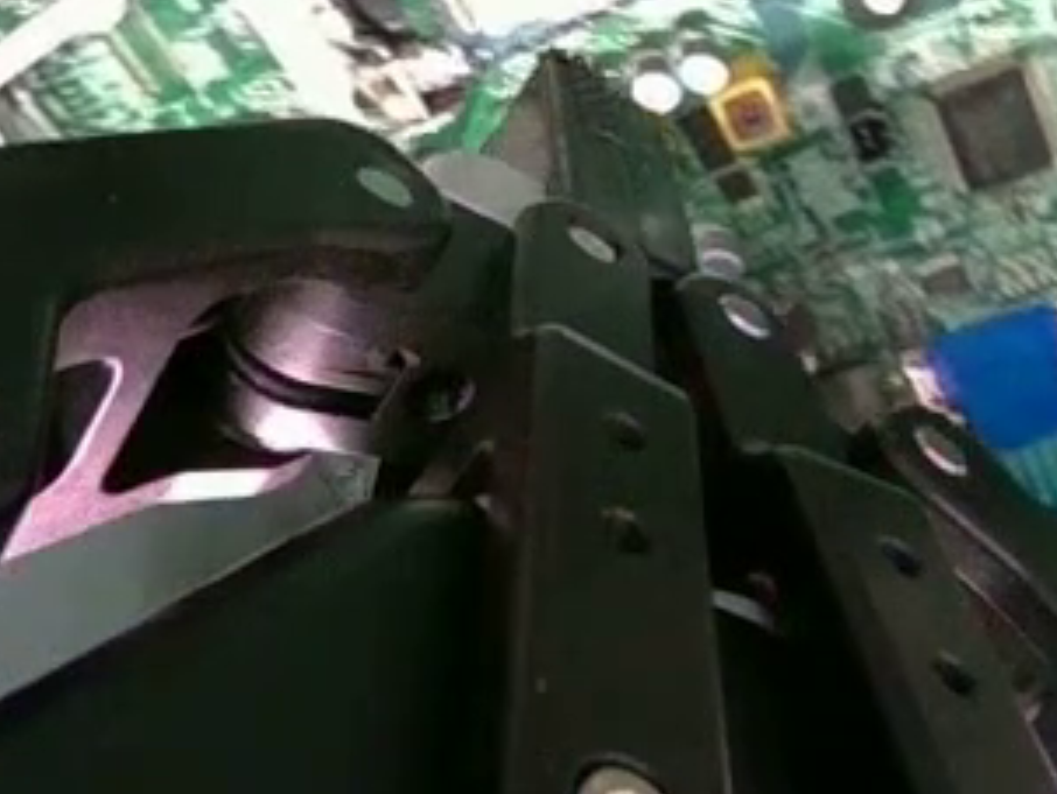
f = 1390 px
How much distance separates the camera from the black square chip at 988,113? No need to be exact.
It's roughly 21cm from the lens.

